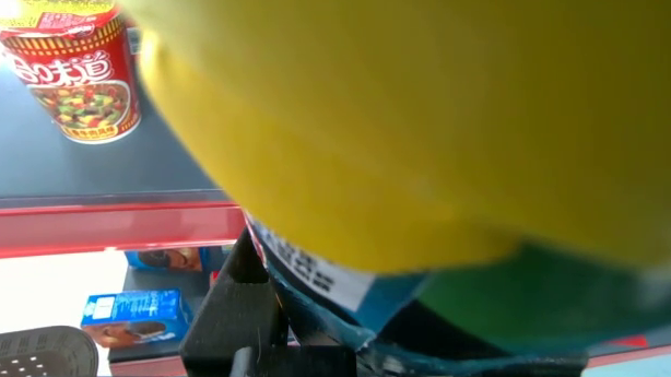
Is the camera more than 14 centimetres away from the point at column 46, row 51? Answer yes or no.

Yes.

Give the depth of the point at column 118, row 22 relative to the camera.

25.3 centimetres.

How far from the point at column 116, row 35 is the point at column 87, row 84?

4.2 centimetres.

how far away is the point at column 46, row 51 from the point at column 24, row 227

13.0 centimetres.

Please report the distance between the lens and the point at column 195, row 197.

27.8 centimetres.

Farther one, the point at column 24, row 227 or the point at column 31, row 124?

The point at column 31, row 124.

What is the true 3D distance from the point at column 195, row 197 to the point at column 31, row 124?

16.6 centimetres.

what depth is the point at column 116, row 35 at

25.5 centimetres.

